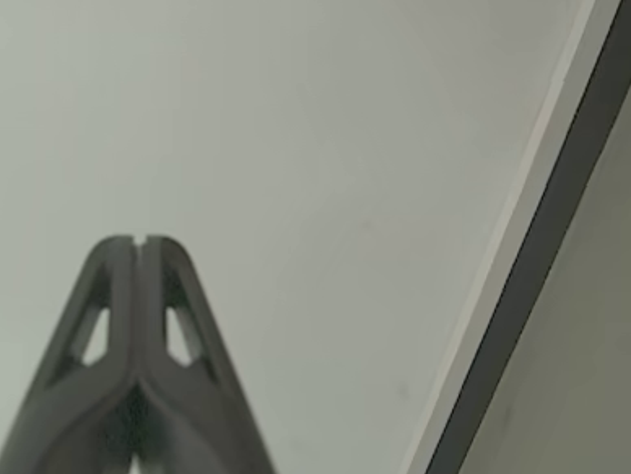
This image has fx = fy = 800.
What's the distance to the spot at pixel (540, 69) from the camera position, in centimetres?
72.3 centimetres.
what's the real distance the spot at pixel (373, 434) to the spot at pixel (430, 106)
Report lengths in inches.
15.0 inches.
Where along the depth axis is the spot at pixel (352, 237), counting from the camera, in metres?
0.763 metres.
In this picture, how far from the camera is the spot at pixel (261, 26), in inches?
25.1 inches.
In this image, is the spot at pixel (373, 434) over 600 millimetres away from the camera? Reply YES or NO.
YES.
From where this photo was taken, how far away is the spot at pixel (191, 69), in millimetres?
638 millimetres.
